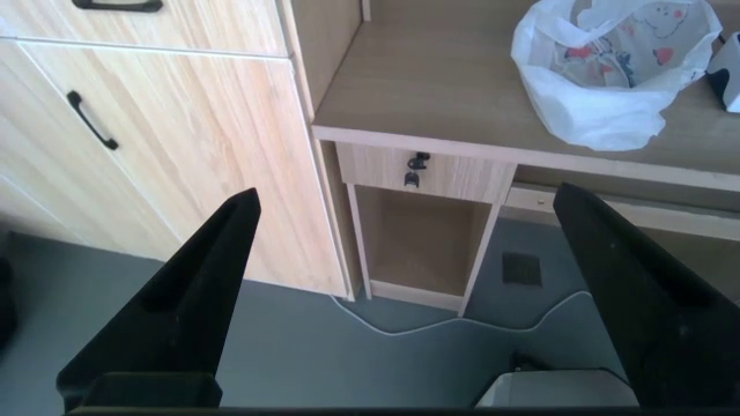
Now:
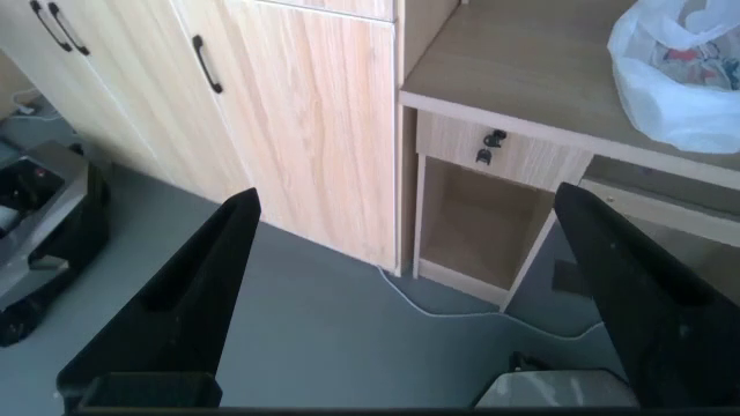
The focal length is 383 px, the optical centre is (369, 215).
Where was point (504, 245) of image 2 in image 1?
[451, 250]
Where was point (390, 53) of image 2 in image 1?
[292, 89]
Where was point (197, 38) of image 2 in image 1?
[73, 94]
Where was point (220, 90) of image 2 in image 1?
[115, 146]
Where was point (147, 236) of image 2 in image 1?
[67, 309]
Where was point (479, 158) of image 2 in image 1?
[407, 182]
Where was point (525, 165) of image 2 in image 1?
[454, 182]
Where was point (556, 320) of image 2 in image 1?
[513, 314]
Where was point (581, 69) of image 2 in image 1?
[491, 77]
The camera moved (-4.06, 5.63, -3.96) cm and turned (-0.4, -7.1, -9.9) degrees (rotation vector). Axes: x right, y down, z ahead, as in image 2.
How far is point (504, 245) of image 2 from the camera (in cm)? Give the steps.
Match in image 1: (451, 250)
Lens distortion: small
Corrected for the turn = (451, 250) rotated by (0.4, 7.1, 9.9) degrees = (495, 267)
Shift in y = 267 - 245 = 22 px
Pixels from centre = 267 - 215 = 52 px
Depth = (focal length * move down - pixels from centre * move ahead) / shift = (383 * 5.63 - 52 * (-3.96)) / 22 = (2156.29 - (-205.92)) / 22 = 2362.21 / 22 = 107.4 cm
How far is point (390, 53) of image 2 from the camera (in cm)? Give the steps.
Match in image 1: (292, 89)
Lens distortion: small
Corrected for the turn = (292, 89) rotated by (0.4, 7.1, 9.9) degrees = (363, 81)
Shift in y = 81 - 53 = 28 px
Pixels from centre = 81 - 215 = -134 px
Depth = (focal length * move down - pixels from centre * move ahead) / shift = (383 * 5.63 - (-134) * (-3.96)) / 28 = (2156.29 - 530.64) / 28 = 1625.65 / 28 = 58.1 cm
